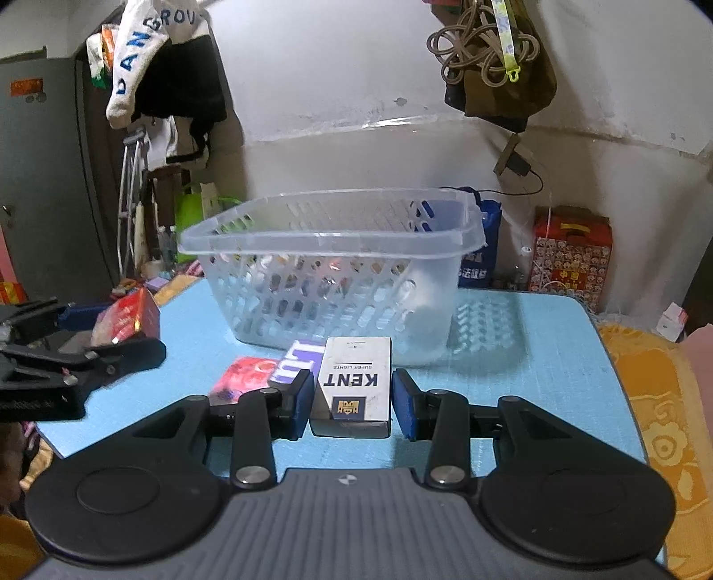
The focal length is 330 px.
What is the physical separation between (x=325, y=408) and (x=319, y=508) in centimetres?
7.6

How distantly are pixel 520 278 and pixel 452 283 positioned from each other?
0.863 meters

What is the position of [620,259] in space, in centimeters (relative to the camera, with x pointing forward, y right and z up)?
(80.1, 85.2, 12.3)

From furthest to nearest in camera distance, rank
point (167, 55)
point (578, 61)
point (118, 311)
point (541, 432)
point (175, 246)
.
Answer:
point (175, 246)
point (167, 55)
point (578, 61)
point (118, 311)
point (541, 432)

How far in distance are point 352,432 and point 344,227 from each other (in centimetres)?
32.8

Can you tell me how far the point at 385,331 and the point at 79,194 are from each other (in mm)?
2573

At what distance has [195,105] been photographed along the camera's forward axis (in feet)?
3.016

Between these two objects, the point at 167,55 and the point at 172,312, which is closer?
the point at 172,312

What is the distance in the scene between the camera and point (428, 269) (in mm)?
234

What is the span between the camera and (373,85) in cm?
87.7

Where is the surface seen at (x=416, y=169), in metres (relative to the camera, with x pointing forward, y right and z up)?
(0.957, 0.197, 0.395)

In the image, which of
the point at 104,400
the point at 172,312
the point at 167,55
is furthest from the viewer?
the point at 167,55

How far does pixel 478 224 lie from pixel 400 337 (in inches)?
4.40

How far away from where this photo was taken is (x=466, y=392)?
0.835 ft

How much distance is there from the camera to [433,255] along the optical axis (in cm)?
21.4

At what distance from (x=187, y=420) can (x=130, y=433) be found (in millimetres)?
16

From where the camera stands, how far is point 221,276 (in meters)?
0.302

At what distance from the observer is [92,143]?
1.652 metres

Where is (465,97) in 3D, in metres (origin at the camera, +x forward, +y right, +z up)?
(0.640, 0.262, 0.465)

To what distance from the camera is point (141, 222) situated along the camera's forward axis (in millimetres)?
1363

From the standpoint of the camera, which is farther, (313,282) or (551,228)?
(551,228)

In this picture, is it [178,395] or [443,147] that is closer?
[178,395]

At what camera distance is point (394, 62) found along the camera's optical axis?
2.685 feet
